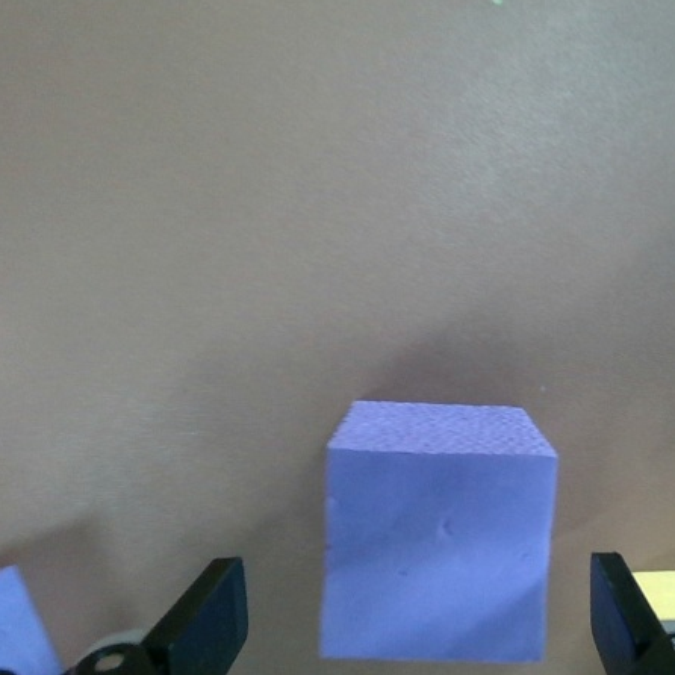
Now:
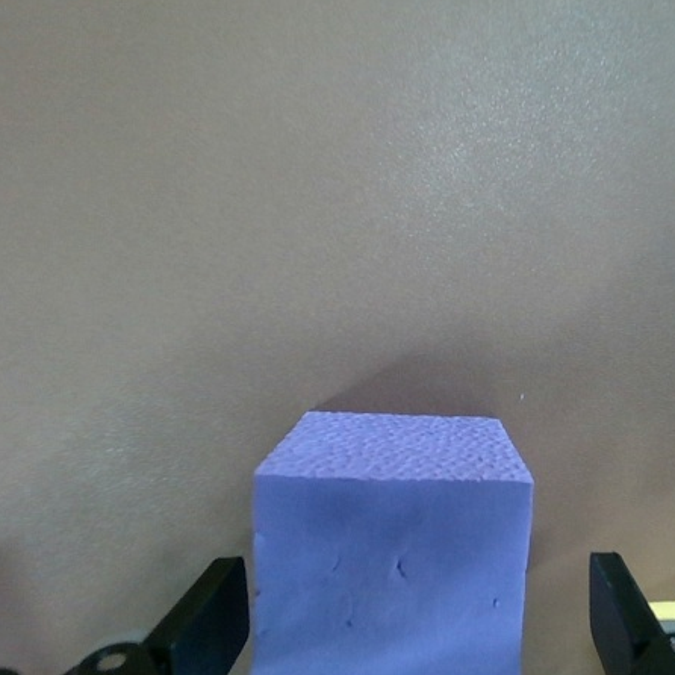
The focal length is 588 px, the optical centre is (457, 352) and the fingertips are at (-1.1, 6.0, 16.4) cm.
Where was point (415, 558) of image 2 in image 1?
[458, 519]
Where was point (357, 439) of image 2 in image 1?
[405, 423]
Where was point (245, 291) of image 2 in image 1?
[303, 295]
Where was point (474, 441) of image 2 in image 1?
[503, 425]
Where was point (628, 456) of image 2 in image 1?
[635, 441]
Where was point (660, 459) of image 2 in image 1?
[663, 444]
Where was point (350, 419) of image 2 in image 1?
[394, 407]
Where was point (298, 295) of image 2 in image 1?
[349, 300]
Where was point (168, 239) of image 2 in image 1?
[237, 251]
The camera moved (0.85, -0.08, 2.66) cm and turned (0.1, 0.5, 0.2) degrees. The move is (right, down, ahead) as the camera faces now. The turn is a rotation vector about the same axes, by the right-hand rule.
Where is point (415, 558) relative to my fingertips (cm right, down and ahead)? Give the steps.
Same point in image 1: (458, 519)
Lens distortion: small
Without the rotation = (458, 519) rotated by (-0.1, -0.5, -0.2) degrees = (453, 520)
Shift in x = 453 − 415 = 38 px
Pixels from centre = 453 − 457 = -4 px
Depth = (focal length × move right − pixels from centre × move ahead) ÷ shift = (588 × 0.85 − (-4) × 2.66) ÷ 38 = (499.8 − (-10.64)) ÷ 38 = 510.44 ÷ 38 = 13.4 cm
Right of the camera = (x − centre x) × depth ÷ focal length = (415 − 457) × 13.4 ÷ 588 = -1.0 cm
Down from the camera = (y − centre y) × depth ÷ focal length = (558 − 352) × 13.4 ÷ 588 = 4.7 cm
From the fingertips = (right, down, depth) − fingertips = (-1.0, 4.7, 13.4) − (-1.1, 6.0, 16.4) = (0.1, -1.3, -3.0) cm
Between the fingers? maybe
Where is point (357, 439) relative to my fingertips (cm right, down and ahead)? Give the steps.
Same point in image 1: (405, 423)
Lens distortion: small
Without the rotation = (405, 423) rotated by (-0.1, -0.5, -0.2) degrees = (400, 424)
Shift in x = 400 − 357 = 43 px
Pixels from centre = 400 − 457 = -57 px
Depth = (focal length × move right − pixels from centre × move ahead) ÷ shift = (588 × 0.85 − (-57) × 2.66) ÷ 43 = (499.8 − (-151.62)) ÷ 43 = 651.42 ÷ 43 = 15.1 cm
Right of the camera = (x − centre x) × depth ÷ focal length = (357 − 457) × 15.1 ÷ 588 = -2.6 cm
Down from the camera = (y − centre y) × depth ÷ focal length = (439 − 352) × 15.1 ÷ 588 = 2.2 cm
From the fingertips = (right, down, depth) − fingertips = (-2.6, 2.2, 15.1) − (-1.1, 6.0, 16.4) = (-1.5, -3.8, -1.3) cm
Between the fingers? no
